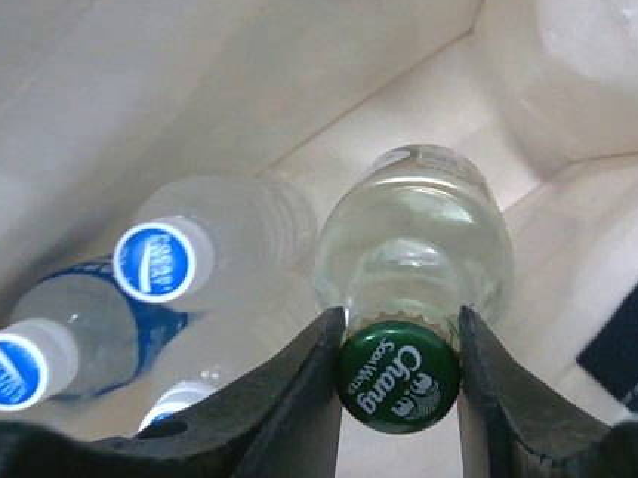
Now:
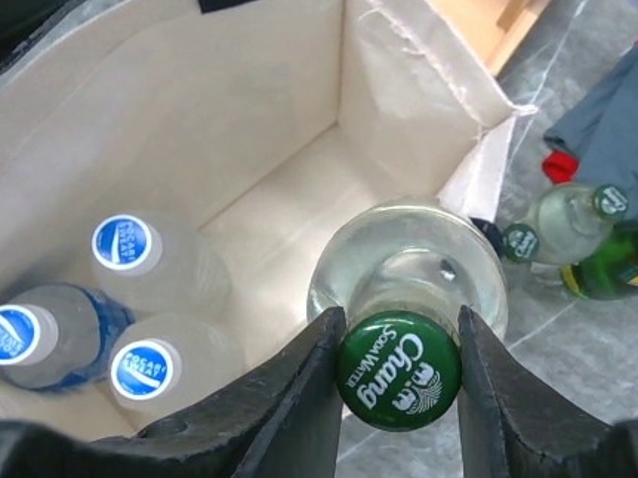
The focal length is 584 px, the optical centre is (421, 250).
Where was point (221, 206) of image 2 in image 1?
[311, 130]
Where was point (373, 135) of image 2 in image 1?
[526, 71]
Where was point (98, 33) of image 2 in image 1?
out of view
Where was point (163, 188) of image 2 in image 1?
[236, 118]
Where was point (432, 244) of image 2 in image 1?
moved
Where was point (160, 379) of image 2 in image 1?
hidden
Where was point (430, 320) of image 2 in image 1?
moved
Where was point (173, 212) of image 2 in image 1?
[251, 140]
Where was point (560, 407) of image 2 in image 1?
on the gripper
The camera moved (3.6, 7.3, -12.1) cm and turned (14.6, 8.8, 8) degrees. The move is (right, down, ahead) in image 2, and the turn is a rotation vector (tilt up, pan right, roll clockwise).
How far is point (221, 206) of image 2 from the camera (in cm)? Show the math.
In image 1: (311, 130)
Lens distortion: small
With the camera's turn undone = (311, 130) rotated by (-14.6, -8.8, -8) degrees = (211, 302)
Parallax in y = 302 - 206 = 96 px
Pixels from centre = 302 - 250 = 52 px
Depth = (focal length * move down - pixels from centre * move ahead) / parallax = (584 * 7.3 - 52 * (-12.1)) / 96 = (4263.2 - (-629.2)) / 96 = 4892.4 / 96 = 51.0 cm
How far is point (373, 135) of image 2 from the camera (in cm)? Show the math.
In image 1: (526, 71)
Lens distortion: small
With the camera's turn undone = (526, 71) rotated by (-14.6, -8.8, -8) degrees = (418, 220)
Parallax in y = 220 - 135 = 85 px
Pixels from centre = 220 - 250 = -30 px
Depth = (focal length * move down - pixels from centre * move ahead) / parallax = (584 * 7.3 - (-30) * (-12.1)) / 85 = (4263.2 - 363) / 85 = 3900.2 / 85 = 45.9 cm
